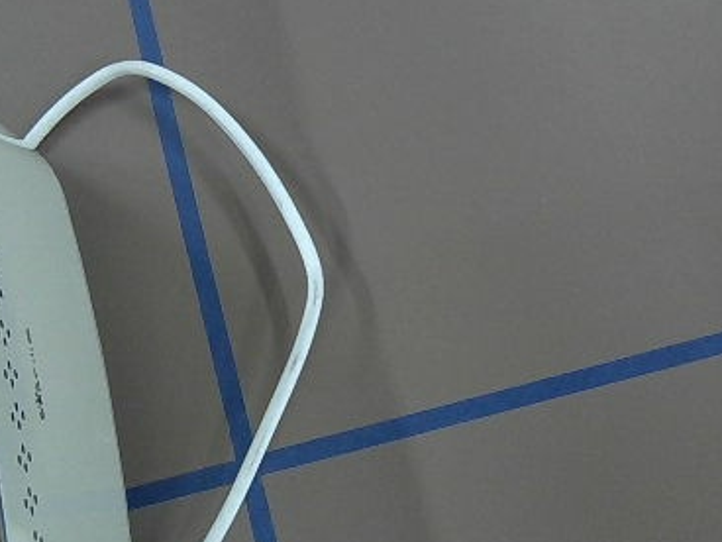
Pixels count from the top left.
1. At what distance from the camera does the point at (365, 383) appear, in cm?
43.7 centimetres.
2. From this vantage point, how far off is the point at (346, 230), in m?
0.443 metres.
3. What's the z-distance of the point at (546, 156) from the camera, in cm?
45.0 centimetres.
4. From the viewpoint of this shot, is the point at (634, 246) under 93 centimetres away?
Yes.
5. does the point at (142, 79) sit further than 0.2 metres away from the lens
Yes.
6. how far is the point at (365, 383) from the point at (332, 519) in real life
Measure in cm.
6.4 centimetres.
